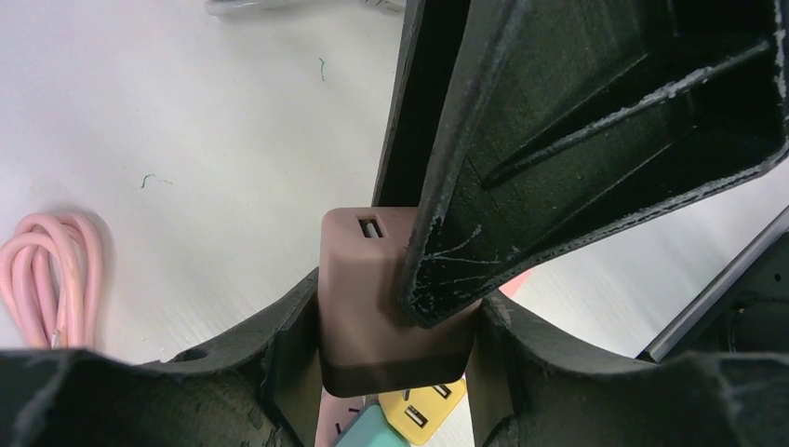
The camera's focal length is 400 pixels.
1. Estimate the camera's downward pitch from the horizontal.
Roughly 79°
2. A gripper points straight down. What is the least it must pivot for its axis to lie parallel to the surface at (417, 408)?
Roughly 86°
